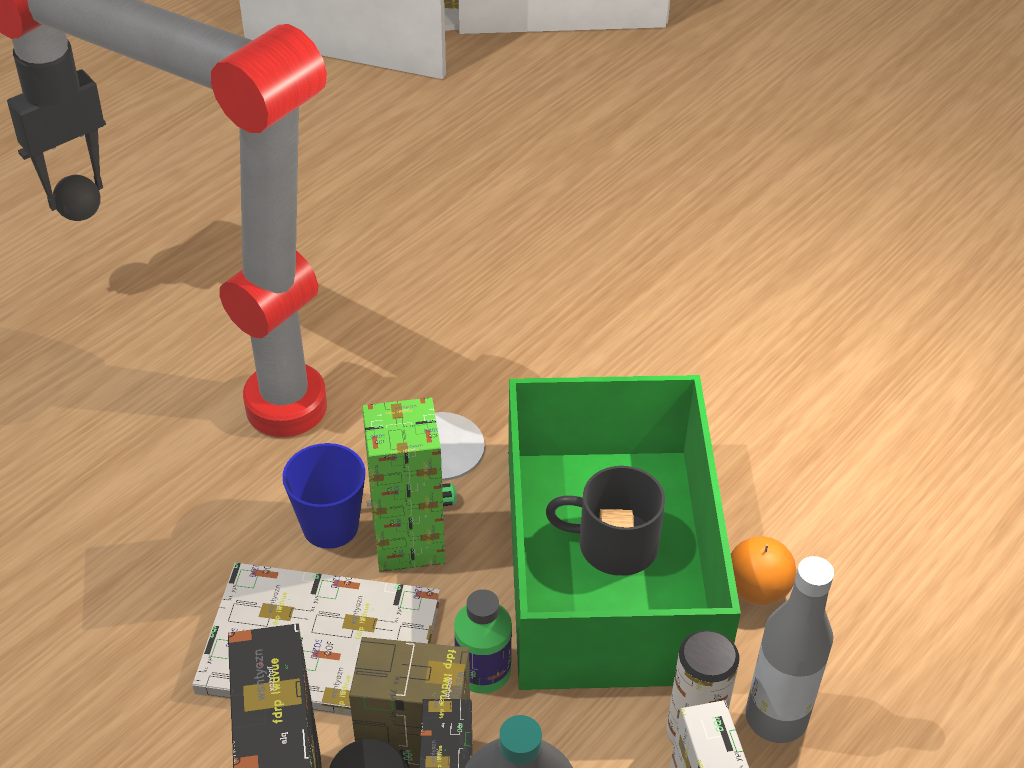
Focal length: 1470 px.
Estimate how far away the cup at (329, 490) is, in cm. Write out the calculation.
Actual span ≈ 10.7 cm
Edge pixels: (311, 445), (350, 540)
Span in pixels = sqrt((350 - 311)^2 + (540 - 445)^2) = 103 px
Depth = focal length * actual span / span in pixels = 1470 * 10.7 / 103 = 152.7 cm
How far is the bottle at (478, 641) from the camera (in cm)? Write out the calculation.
Actual span ≈ 5.2 cm
Edge pixels: (455, 641), (511, 641)
Span in pixels = 511 - 455 = 56 px
Depth = focal length * actual span / span in pixels = 1470 * 5.2 / 56 = 136.5 cm
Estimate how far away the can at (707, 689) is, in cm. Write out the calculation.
Actual span ≈ 5.2 cm
Edge pixels: (673, 684), (731, 694)
Span in pixels = sqrt((731 - 673)^2 + (694 - 684)^2) = 59 px
Depth = focal length * actual span / span in pixels = 1470 * 5.2 / 59 = 129.6 cm
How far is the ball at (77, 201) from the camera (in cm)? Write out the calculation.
Actual span ≈ 5.1 cm
Edge pixels: (77, 175), (77, 220)
Span in pixels = 220 - 175 = 45 px
Depth = focal length * actual span / span in pixels = 1470 * 5.1 / 45 = 166.6 cm
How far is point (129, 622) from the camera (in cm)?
146.0
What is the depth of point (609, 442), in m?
1.600
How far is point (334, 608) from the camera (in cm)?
145.5
